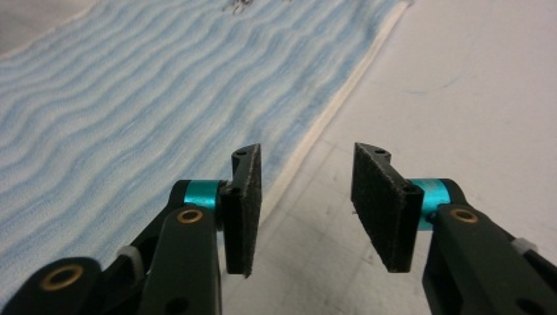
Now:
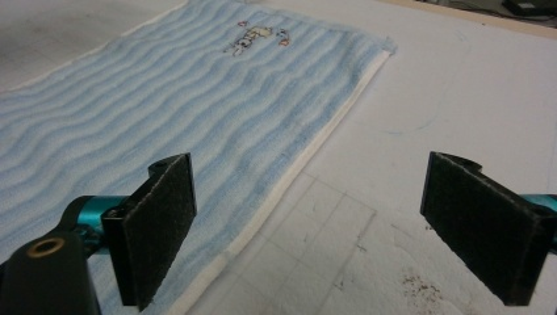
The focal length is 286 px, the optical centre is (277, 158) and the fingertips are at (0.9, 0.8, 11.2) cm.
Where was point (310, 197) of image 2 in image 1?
[330, 166]
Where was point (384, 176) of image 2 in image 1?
[409, 140]
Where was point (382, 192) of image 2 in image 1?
[408, 157]
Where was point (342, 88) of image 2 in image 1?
[358, 45]
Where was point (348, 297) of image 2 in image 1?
[378, 271]
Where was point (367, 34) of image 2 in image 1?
out of view
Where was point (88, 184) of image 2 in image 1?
[87, 162]
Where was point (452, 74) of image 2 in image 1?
[478, 24]
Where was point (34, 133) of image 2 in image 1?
[22, 108]
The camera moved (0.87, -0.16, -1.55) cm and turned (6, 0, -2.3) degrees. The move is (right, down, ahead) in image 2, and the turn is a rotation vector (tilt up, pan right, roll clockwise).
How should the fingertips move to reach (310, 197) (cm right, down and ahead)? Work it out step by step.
Same point in image 1: (330, 166)
Lens distortion: small
Without the rotation = (330, 166) rotated by (-6, 0, 2.3) degrees = (329, 198)
Parallax in x = 329 - 310 = 19 px
Pixels from centre = 329 - 277 = 52 px
Depth = (focal length × move right - pixels from centre × move ahead) / parallax = (286 × 0.87 - 52 × (-1.55)) / 19 = (248.82 - (-80.6)) / 19 = 329.42 / 19 = 17.3 cm
Right of the camera = (x - centre x) × depth / focal length = (310 - 277) × 17.3 / 286 = 2.0 cm
Down from the camera = (y - centre y) × depth / focal length = (197 - 158) × 17.3 / 286 = 2.4 cm
From the fingertips = (right, down, depth) - fingertips = (2.0, 2.4, 17.3) - (0.9, 0.8, 11.2) = (1.1, 1.6, 6.1) cm
Between the fingers? no
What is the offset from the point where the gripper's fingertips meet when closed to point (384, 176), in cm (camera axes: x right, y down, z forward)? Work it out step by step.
Same point in image 1: (409, 140)
Lens distortion: small
Without the rotation = (409, 140) rotated by (-6, 0, 2.3) degrees = (409, 175)
Parallax in x = 409 - 384 = 25 px
Pixels from centre = 409 - 277 = 132 px
Depth = (focal length × move right - pixels from centre × move ahead) / parallax = (286 × 0.87 - 132 × (-1.55)) / 25 = (248.82 - (-204.6)) / 25 = 453.42 / 25 = 18.1 cm
Right of the camera = (x - centre x) × depth / focal length = (384 - 277) × 18.1 / 286 = 6.8 cm
Down from the camera = (y - centre y) × depth / focal length = (176 - 158) × 18.1 / 286 = 1.1 cm
From the fingertips = (right, down, depth) - fingertips = (6.8, 1.1, 18.1) - (0.9, 0.8, 11.2) = (5.9, 0.3, 6.9) cm
Between the fingers? no
